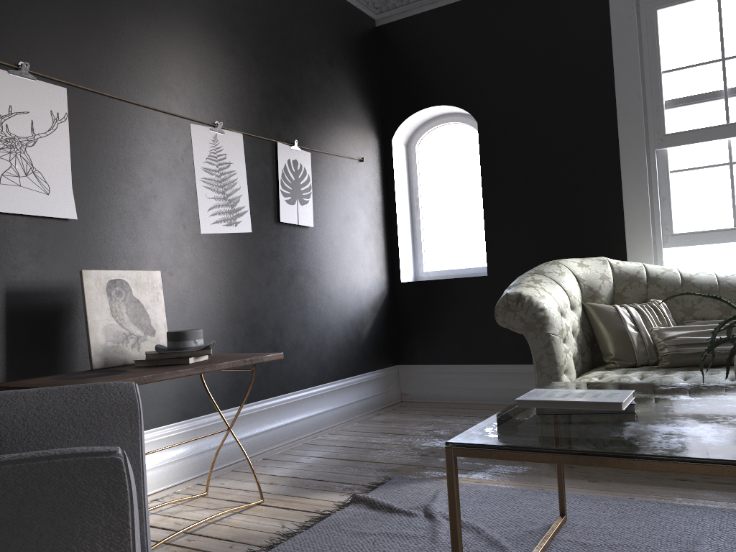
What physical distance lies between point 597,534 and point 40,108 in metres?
3.03

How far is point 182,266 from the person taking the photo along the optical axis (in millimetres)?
3675

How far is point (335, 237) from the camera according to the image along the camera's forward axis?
16.7ft

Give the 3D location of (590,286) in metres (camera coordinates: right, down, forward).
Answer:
(1.42, -0.01, 4.07)

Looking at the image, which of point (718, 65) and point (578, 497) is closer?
point (578, 497)

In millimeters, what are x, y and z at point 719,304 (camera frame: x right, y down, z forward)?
(2165, 96, 3921)

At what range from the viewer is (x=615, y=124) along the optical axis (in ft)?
16.0

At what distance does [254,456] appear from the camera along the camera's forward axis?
159 inches

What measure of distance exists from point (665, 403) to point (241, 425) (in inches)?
106

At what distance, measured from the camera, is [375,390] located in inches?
214

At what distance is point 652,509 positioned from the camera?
263cm

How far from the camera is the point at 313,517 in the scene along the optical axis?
111 inches

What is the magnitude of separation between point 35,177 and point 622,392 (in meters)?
2.65

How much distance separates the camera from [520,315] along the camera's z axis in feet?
11.7

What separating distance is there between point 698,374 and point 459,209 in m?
2.98

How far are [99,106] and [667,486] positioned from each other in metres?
3.33

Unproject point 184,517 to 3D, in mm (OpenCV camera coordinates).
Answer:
(-843, 1052, 2925)

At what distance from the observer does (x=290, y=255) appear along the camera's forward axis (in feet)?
15.0

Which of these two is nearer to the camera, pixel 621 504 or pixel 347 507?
pixel 621 504

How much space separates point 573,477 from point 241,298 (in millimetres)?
2230

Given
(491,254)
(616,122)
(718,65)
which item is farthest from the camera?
(491,254)

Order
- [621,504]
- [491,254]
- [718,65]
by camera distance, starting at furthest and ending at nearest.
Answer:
[491,254], [718,65], [621,504]

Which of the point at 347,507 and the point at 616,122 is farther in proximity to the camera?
the point at 616,122
